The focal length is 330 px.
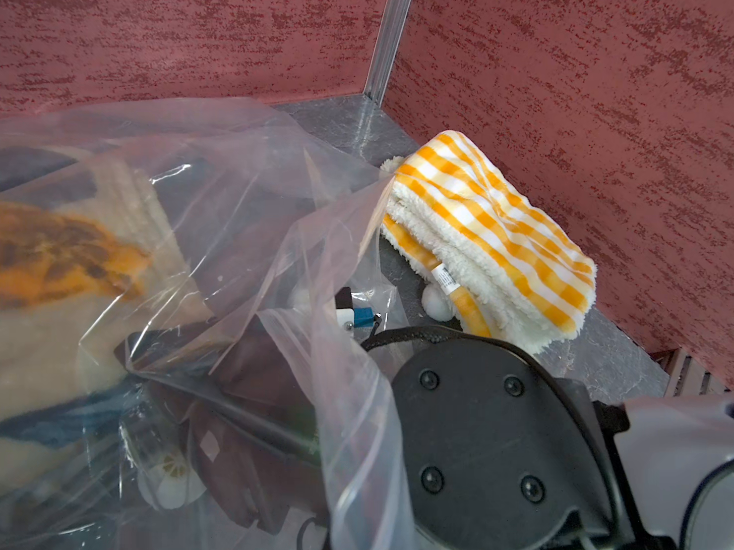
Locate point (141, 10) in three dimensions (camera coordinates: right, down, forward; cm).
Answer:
(-28.0, -30.8, 41.3)

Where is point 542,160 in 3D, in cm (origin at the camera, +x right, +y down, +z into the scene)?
(30.2, -18.4, 56.7)

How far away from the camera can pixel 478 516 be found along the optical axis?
0.312ft

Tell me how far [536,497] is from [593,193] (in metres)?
0.562

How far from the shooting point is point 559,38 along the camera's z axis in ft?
1.606

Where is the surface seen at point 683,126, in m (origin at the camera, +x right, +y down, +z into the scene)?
(0.412, -0.181, 0.425)

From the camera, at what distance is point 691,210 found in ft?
1.475

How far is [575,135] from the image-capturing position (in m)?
0.518

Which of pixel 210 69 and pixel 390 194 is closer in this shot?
pixel 390 194

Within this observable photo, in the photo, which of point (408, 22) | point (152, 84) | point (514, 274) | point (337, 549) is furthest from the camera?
point (408, 22)

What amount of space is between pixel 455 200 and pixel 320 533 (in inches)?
12.25

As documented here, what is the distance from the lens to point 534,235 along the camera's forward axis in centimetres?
40.3

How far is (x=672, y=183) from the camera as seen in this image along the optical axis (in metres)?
0.454

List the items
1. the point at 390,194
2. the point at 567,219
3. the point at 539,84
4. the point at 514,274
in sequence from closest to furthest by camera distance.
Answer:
the point at 514,274 → the point at 390,194 → the point at 539,84 → the point at 567,219

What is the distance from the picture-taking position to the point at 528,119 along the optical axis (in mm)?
560

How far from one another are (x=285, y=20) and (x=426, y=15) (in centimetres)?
27.2

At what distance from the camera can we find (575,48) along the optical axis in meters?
0.480

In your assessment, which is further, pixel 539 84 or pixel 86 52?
pixel 539 84

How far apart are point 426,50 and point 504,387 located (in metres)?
0.703

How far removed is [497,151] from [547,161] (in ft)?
0.304

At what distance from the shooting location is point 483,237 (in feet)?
1.141

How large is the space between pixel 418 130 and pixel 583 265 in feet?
1.548

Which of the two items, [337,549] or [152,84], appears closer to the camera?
[337,549]
